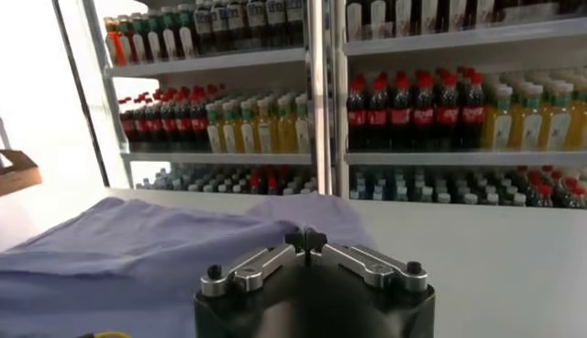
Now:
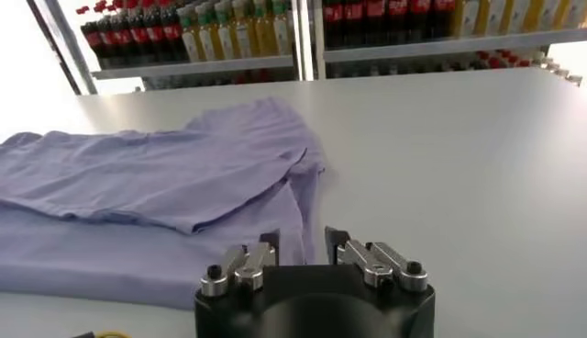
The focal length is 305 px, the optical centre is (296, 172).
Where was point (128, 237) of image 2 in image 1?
out of view
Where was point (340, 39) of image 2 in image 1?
[363, 143]
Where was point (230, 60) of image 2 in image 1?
[250, 154]
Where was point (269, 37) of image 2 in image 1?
[290, 135]
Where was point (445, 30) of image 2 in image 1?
[475, 141]
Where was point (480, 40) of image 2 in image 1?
[516, 155]
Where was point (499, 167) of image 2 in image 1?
out of view
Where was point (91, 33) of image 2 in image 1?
[127, 120]
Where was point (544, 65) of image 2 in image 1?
out of view
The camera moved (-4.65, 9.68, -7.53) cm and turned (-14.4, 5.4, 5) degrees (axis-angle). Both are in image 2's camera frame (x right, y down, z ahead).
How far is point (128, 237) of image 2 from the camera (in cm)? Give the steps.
Same point in image 1: out of view, so can't triangulate
Depth ≈ 30.9 cm
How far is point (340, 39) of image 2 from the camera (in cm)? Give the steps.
Same point in image 1: (363, 143)
Lens distortion: small
Corrected for the turn = (363, 143) rotated by (14.4, -5.4, -5) degrees = (330, 58)
Disparity in y = 58 - 39 = 19 px
Pixels from centre = 58 - 172 = -114 px
Depth = (focal length · move down - pixels from centre · move ahead) / disparity = (305 · 9.68 - (-114) · (-7.53)) / 19 = (2952.4 - 858.42) / 19 = 2093.98 / 19 = 110.2 cm
